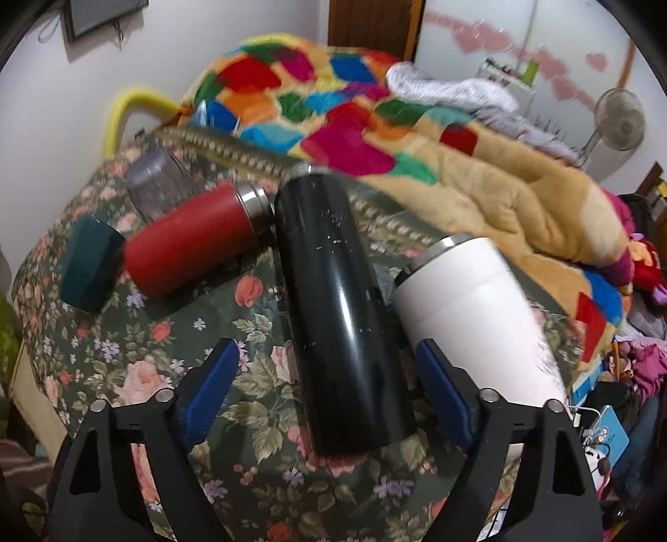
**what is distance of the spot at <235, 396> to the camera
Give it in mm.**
Estimated at 169 mm.

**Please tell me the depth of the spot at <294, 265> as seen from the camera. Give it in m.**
It's roughly 0.162 m from the lens.

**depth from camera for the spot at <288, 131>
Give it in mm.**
It's 471 mm away.

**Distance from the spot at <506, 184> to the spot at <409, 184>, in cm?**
19.8 cm or so.

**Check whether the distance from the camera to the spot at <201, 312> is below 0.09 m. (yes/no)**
No.

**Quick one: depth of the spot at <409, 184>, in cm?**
The spot at <409, 184> sits about 37.6 cm away.

